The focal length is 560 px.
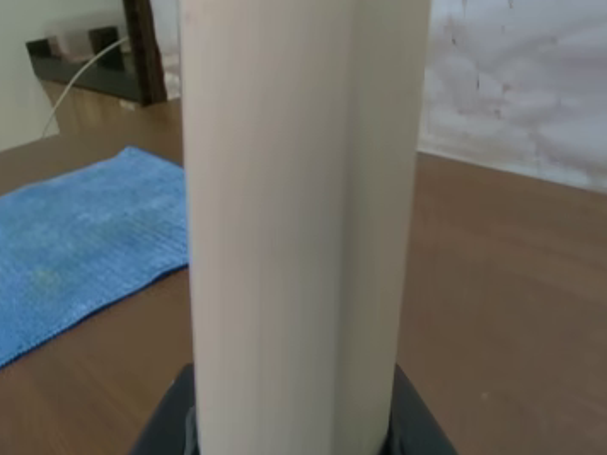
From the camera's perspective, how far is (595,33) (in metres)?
0.432

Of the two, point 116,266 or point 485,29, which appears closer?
point 116,266

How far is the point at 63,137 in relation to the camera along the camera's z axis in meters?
0.792

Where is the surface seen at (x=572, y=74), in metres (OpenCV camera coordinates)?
(0.220, -0.126, 0.457)

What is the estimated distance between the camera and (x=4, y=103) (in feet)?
4.732

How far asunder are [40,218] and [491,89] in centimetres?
45.0

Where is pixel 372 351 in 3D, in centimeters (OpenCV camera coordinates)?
(0.9, 1.6, 7.1)

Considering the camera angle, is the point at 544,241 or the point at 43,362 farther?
the point at 544,241

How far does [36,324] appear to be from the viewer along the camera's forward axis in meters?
0.386

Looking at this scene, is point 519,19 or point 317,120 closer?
point 317,120

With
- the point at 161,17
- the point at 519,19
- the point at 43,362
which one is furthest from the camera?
the point at 161,17

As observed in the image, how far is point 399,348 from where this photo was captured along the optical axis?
0.335 m

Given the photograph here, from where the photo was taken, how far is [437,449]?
0.074 m

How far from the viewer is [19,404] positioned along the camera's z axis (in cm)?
32.2

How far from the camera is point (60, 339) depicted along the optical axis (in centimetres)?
37.3

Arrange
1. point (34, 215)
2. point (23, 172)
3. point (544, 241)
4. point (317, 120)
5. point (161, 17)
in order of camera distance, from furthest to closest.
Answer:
point (161, 17) → point (23, 172) → point (34, 215) → point (544, 241) → point (317, 120)

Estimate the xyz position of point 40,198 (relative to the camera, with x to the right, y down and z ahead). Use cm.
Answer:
(-28.4, -3.1, 59.1)

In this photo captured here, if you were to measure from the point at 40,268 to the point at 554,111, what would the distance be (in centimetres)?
45.4

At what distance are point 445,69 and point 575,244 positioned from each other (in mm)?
222

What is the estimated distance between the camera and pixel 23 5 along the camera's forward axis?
140.7 centimetres

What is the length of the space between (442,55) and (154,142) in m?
0.387

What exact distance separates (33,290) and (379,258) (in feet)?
1.388

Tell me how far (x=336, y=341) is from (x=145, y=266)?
39.5 centimetres
